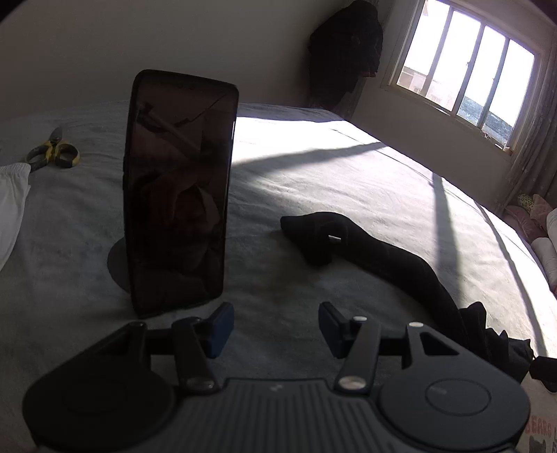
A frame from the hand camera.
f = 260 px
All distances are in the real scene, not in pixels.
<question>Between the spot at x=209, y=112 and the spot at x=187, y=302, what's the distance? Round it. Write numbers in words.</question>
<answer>Thirteen centimetres.</answer>
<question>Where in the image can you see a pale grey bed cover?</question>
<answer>x=348, y=167</answer>
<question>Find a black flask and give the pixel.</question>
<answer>No black flask visible.</answer>
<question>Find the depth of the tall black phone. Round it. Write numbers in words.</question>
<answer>Sixteen centimetres.</answer>
